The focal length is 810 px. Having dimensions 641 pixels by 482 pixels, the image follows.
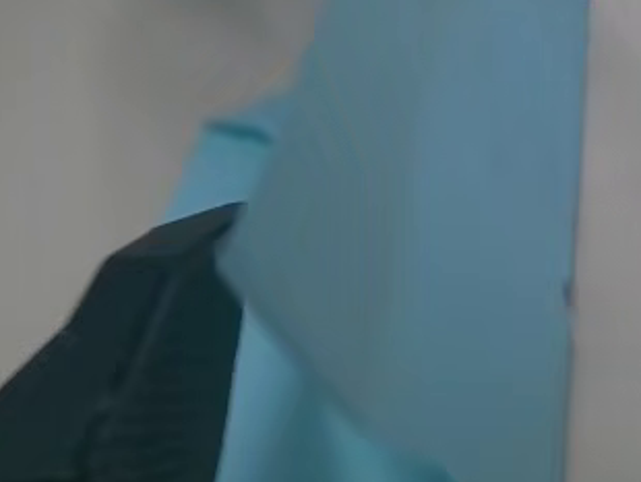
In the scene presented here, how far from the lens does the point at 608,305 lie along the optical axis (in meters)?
0.127

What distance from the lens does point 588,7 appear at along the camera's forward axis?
166 mm

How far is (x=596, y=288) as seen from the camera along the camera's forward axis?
0.422ft

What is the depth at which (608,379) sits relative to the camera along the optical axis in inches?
4.76

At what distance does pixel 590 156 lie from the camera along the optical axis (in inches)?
5.68

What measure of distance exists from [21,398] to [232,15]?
119 millimetres

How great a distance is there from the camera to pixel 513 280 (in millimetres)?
128

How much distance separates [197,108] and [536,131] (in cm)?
6.4

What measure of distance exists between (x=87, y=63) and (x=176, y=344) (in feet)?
0.347

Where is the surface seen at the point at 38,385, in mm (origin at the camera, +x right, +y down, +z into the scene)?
(-22, 11, 69)

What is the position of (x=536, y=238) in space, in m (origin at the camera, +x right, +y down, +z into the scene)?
(0.036, 0.000, 0.132)

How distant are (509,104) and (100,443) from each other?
0.348 feet

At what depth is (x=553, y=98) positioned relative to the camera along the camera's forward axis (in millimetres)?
150

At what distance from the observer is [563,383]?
120 millimetres

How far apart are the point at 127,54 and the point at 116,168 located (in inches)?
1.15

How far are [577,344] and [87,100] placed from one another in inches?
3.97

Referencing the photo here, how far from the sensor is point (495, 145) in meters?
0.142

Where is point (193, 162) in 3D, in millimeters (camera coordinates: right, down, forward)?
(-22, -14, 147)
